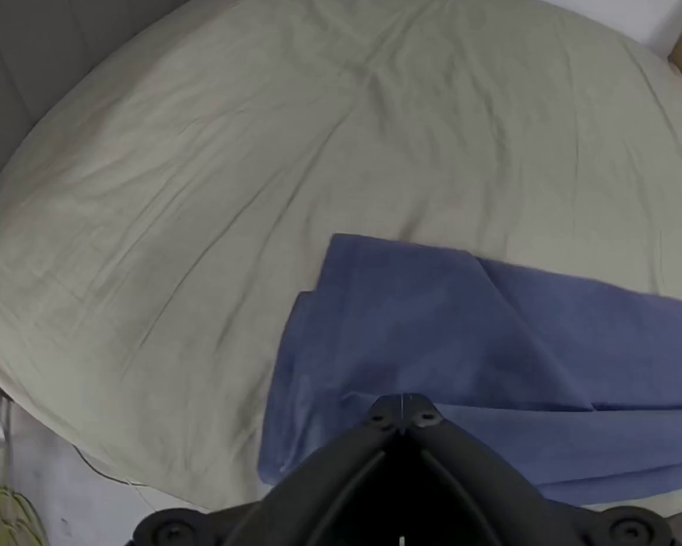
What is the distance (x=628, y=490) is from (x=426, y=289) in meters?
0.203

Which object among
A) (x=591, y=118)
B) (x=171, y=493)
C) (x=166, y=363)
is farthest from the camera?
(x=591, y=118)

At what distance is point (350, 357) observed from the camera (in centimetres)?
19.2

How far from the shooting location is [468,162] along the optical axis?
0.280 m

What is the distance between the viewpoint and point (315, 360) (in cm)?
19.3

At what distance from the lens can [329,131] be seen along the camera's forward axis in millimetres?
302

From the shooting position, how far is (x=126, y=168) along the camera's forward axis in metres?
0.297

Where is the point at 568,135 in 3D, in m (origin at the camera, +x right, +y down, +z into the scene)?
(0.261, -0.163, 0.307)

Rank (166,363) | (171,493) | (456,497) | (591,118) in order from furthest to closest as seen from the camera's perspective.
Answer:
(591,118), (166,363), (171,493), (456,497)

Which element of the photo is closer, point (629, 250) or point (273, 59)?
point (629, 250)

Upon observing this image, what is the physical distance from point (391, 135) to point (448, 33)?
0.310 m

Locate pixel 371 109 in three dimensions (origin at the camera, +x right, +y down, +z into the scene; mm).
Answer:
(27, -169, 319)

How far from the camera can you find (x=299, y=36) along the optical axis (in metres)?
0.419

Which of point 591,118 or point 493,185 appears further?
point 591,118

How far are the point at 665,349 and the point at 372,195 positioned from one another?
0.280 m

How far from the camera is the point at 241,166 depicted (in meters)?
0.284

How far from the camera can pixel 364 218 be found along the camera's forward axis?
0.825 ft

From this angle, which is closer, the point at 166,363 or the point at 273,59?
the point at 166,363

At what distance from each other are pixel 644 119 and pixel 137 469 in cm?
73.9

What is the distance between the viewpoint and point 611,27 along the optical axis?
0.622 metres

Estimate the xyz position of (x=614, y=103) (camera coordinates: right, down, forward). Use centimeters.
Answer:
(42.1, -27.2, 35.9)

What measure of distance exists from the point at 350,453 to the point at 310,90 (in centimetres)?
36.3

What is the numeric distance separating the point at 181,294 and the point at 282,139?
169 millimetres
